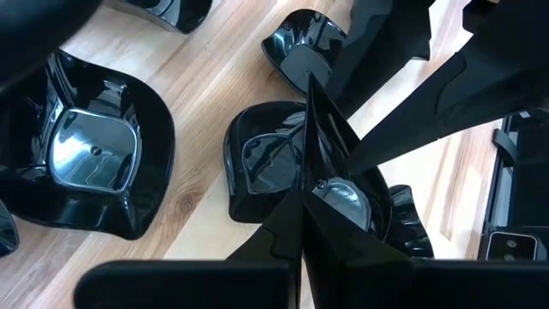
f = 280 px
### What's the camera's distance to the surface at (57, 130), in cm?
I'd estimate 16.0 centimeters.

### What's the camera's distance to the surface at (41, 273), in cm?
I'd estimate 15.5 centimeters.

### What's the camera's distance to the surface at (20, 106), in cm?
I'd estimate 14.7 centimeters.

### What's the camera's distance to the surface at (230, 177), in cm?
I'd estimate 18.9 centimeters.

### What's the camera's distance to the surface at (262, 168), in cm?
I'd estimate 19.4 centimeters.

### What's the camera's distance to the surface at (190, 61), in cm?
I'd estimate 21.2 centimeters.

